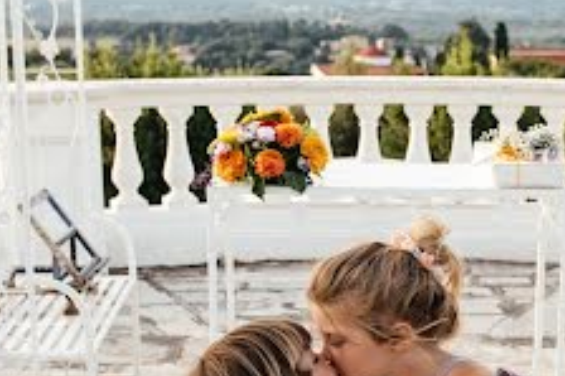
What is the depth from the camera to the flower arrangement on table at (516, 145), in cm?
543.8
